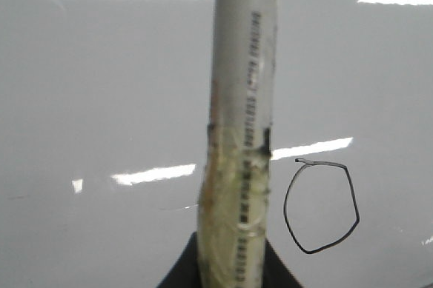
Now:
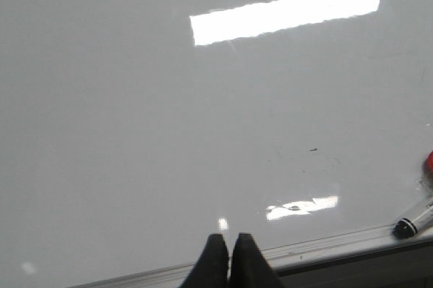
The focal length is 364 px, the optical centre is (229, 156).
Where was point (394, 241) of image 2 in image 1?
out of view
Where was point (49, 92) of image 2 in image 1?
out of view
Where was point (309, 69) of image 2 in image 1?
[88, 225]
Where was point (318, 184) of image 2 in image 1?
out of view
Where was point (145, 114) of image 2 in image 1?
out of view
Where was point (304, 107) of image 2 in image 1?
[75, 273]
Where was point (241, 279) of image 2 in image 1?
on the gripper
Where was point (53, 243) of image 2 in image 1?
out of view
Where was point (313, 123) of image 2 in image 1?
out of view
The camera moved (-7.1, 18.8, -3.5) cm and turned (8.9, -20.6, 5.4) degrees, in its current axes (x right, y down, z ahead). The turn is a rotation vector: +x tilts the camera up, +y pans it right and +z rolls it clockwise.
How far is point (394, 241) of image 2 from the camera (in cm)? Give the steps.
Same point in image 1: out of view, so can't triangulate
Depth by eye ~ 29.8 cm
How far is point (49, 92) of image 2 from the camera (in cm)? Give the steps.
Same point in image 1: out of view, so can't triangulate
Depth by eye ~ 31.9 cm
